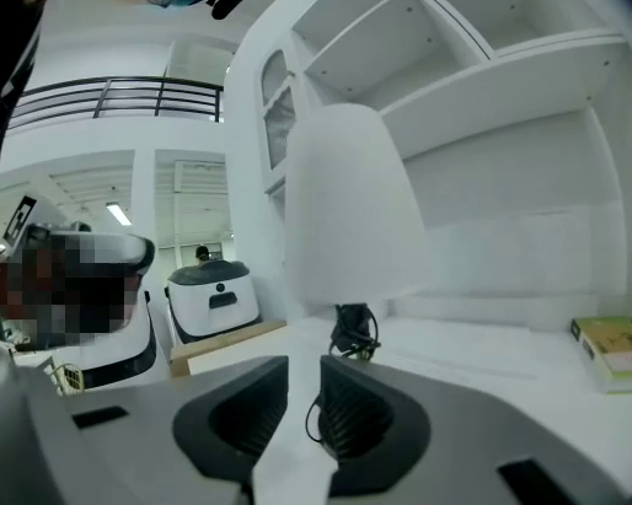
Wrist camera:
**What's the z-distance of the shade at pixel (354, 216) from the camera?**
5.3 in

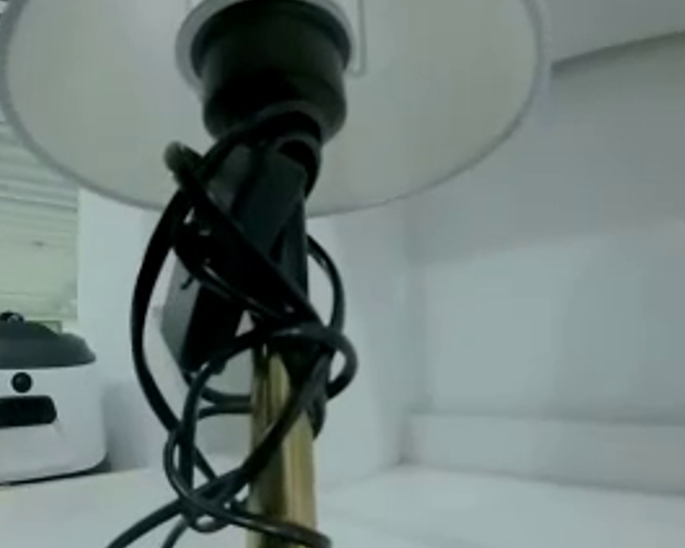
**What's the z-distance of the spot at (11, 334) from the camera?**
29.6 in

